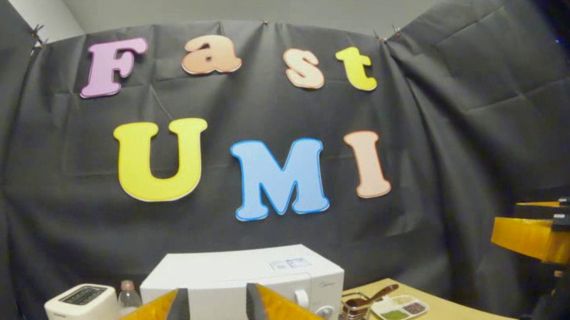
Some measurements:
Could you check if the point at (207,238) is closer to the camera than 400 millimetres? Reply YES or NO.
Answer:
NO
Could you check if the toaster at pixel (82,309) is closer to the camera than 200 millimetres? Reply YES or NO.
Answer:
NO
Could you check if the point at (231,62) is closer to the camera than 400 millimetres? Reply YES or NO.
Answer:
NO
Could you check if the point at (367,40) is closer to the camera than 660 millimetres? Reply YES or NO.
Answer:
NO
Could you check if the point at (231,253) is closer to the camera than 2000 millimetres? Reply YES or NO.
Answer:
YES
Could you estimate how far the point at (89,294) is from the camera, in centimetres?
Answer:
43.5
